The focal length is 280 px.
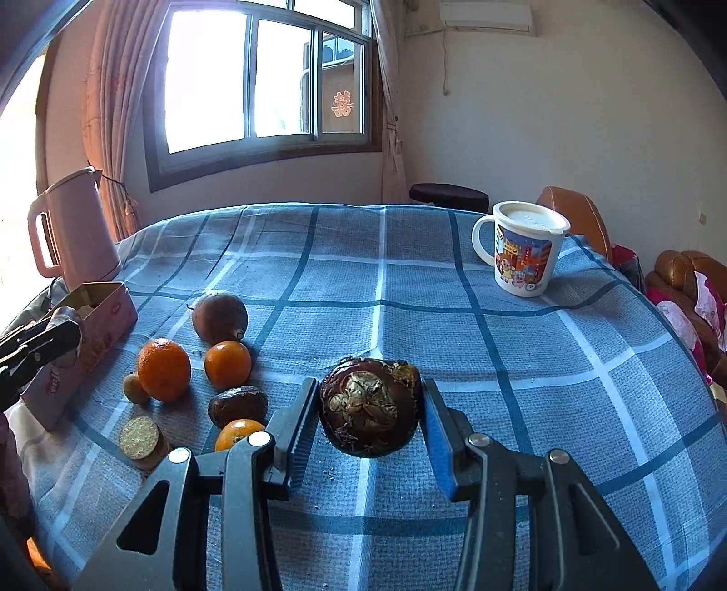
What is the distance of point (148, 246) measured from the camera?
1.312 feet

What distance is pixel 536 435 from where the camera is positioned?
0.499ft

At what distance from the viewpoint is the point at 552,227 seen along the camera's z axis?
0.237 meters

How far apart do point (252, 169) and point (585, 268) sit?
4.901 ft

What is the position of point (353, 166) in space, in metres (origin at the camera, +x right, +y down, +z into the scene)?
(-0.098, -1.102, 1.896)

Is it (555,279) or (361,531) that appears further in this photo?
(555,279)

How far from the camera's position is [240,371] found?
0.181m

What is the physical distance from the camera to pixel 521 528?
0.323 feet

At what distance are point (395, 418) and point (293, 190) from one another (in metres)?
1.708

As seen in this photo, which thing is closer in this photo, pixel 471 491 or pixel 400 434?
pixel 471 491

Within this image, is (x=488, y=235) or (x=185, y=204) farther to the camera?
(x=185, y=204)

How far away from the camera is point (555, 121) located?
138.0cm

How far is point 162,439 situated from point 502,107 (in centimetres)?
254.3

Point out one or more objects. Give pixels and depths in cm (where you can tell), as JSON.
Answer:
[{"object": "window", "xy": [268, 77]}, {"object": "checked tablecloth", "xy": [523, 364], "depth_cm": 21.0}]

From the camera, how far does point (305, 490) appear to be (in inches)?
5.09

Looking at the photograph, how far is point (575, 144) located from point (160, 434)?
2526mm

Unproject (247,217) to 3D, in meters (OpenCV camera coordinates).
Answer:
(-0.194, -0.155, 0.406)

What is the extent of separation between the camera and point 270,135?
130.4 cm
